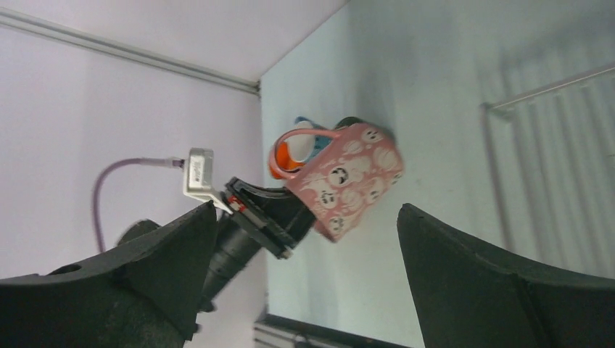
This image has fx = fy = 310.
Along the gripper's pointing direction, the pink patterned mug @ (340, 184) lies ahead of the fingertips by 11.1 cm.
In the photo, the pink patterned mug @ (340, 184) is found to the right of the gripper.
